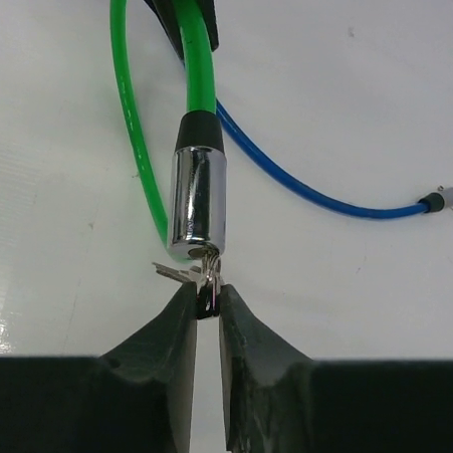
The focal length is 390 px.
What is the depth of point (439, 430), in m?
0.031
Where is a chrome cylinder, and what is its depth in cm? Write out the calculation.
Position in the image: (198, 203)
Edge pixels: (195, 259), (200, 146)
Apparent span = √((200 - 195)² + (259 - 146)²) = 113 px
Physical span ≈ 4.2 cm
Distance = focal length × physical span / apparent span = 390 × 4.2 / 113 = 14.5 cm
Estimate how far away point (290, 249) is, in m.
0.395
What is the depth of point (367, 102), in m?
0.487
